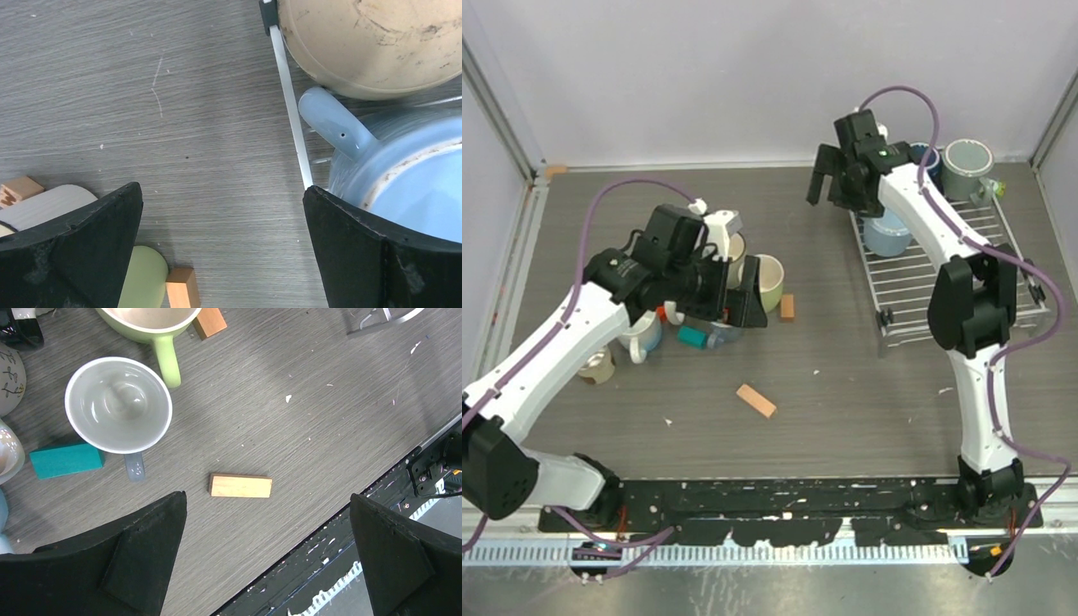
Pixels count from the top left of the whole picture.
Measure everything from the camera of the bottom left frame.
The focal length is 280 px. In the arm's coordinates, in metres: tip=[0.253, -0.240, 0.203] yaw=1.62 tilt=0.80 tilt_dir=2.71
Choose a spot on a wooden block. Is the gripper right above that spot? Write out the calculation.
Wooden block: at (240, 486)
Where the gripper would land: (198, 452)
Error right in the picture ≈ 0.046 m
Error up in the picture ≈ -0.041 m
Picture right, in the arm's axes = (cos(yaw), sin(yaw)) = (cos(1.62), sin(1.62)) = (-0.049, 0.999)
Picture up, in the arm's axes = (-sin(yaw), cos(yaw)) = (-0.999, -0.049)
Move = error right × picture right + error up × picture up = 0.046 × (-0.049, 0.999) + (-0.041) × (-0.999, -0.049) = (0.039, 0.048) m
Goal = tip + move = (0.253, -0.240) + (0.039, 0.048) = (0.292, -0.192) m
Length of the move = √(0.039² + 0.048²) = 0.062 m
Lined up (within 0.02 m)? 0.062 ≥ 0.02, so no
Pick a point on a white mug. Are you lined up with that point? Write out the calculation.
White mug: at (118, 404)
Where the gripper would land: (198, 452)
Error right in the picture ≈ -0.074 m
Error up in the picture ≈ 0.053 m
Picture right, in the arm's axes = (cos(yaw), sin(yaw)) = (cos(1.62), sin(1.62)) = (-0.049, 0.999)
Picture up, in the arm's axes = (-sin(yaw), cos(yaw)) = (-0.999, -0.049)
Move = error right × picture right + error up × picture up = -0.074 × (-0.049, 0.999) + 0.053 × (-0.999, -0.049) = (-0.049, -0.077) m
Goal = tip + move = (0.253, -0.240) + (-0.049, -0.077) = (0.204, -0.317) m
Length of the move = √((-0.049)² + (-0.077)²) = 0.091 m
Lined up (within 0.02 m)? 0.091 ≥ 0.02, so no
